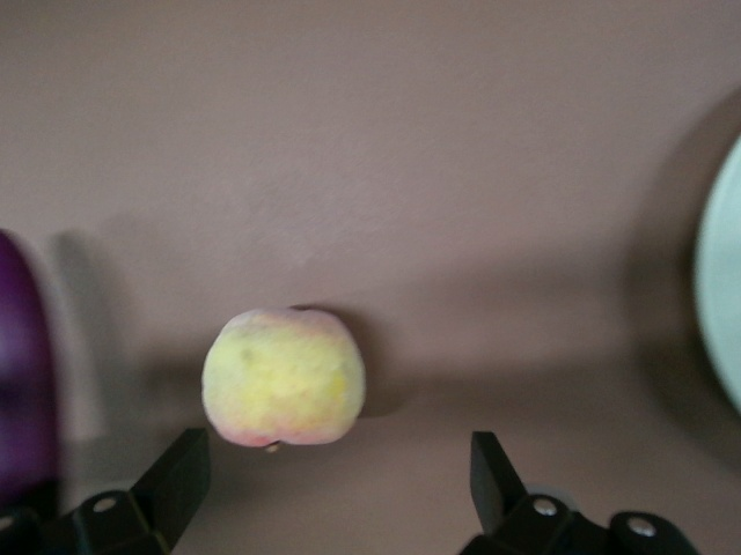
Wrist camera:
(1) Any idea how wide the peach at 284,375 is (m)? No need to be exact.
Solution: ~0.08 m
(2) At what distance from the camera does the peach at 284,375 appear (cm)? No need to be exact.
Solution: ~19 cm
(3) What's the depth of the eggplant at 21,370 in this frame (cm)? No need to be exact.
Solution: ~20 cm
